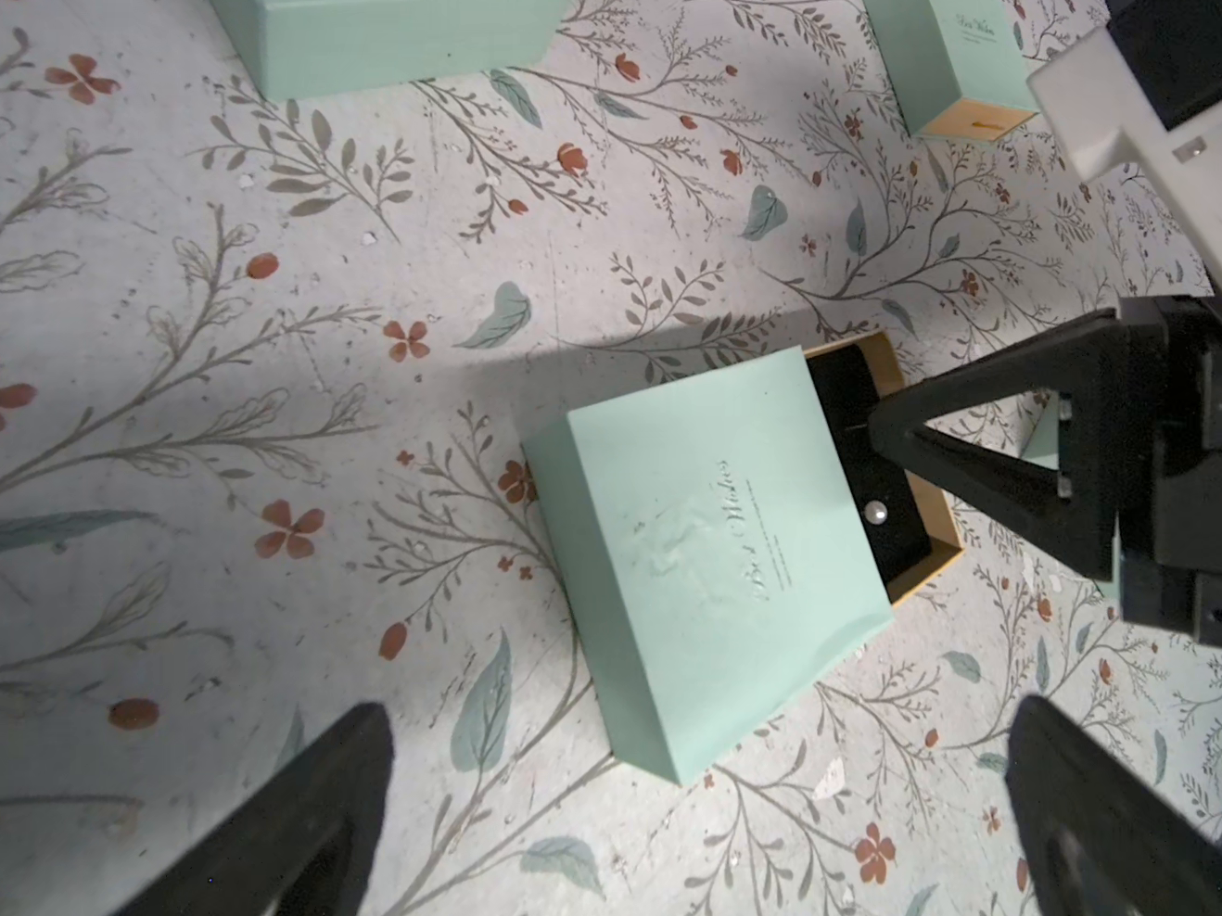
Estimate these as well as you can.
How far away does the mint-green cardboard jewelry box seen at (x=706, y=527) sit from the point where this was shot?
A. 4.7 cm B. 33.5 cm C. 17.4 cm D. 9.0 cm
C
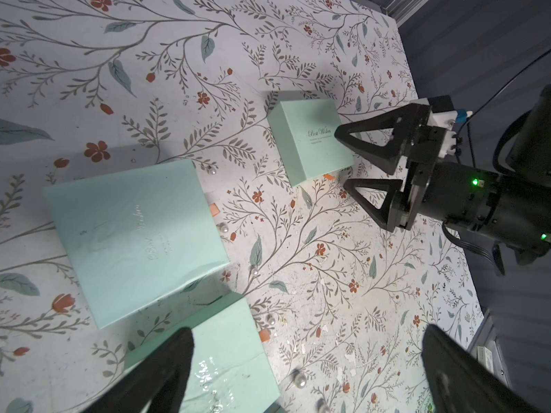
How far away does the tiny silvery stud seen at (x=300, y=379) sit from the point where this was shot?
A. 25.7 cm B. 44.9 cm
A
